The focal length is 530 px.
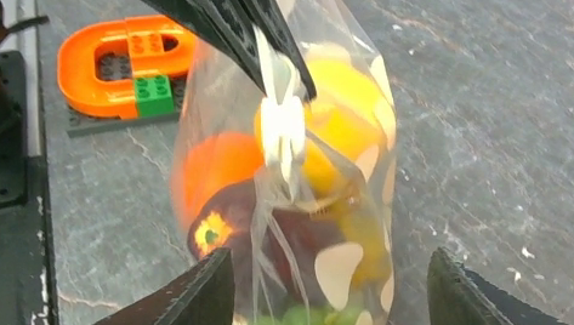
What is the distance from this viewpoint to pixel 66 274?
0.395 m

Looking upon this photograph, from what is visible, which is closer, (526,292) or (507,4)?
(526,292)

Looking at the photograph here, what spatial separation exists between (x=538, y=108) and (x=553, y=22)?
171 millimetres

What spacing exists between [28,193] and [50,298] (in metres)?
0.102

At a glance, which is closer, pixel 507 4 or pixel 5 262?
pixel 5 262

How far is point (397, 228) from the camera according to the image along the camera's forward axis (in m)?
0.420

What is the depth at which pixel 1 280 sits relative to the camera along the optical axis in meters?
0.391

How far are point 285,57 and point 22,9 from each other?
22.33 inches

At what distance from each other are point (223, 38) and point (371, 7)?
494 mm

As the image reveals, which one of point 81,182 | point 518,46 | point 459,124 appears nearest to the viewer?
point 81,182

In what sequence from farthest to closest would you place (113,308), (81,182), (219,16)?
1. (81,182)
2. (113,308)
3. (219,16)

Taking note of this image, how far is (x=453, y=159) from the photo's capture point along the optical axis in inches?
18.51

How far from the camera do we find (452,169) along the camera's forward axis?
46.3 cm

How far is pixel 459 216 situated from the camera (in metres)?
0.428

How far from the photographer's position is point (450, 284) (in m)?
0.113

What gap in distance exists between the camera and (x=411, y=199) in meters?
0.440

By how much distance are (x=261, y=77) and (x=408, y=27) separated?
1.594 feet

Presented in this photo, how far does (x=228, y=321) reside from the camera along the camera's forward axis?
0.452 ft

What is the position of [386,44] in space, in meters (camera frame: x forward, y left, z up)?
(0.587, -0.112, 0.132)

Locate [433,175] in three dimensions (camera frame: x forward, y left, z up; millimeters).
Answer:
(458, -132, -11)

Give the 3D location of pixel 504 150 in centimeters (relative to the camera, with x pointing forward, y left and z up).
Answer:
(47.8, -20.5, 1.1)

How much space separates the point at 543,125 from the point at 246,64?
0.426 m

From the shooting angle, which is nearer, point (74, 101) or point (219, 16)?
point (219, 16)
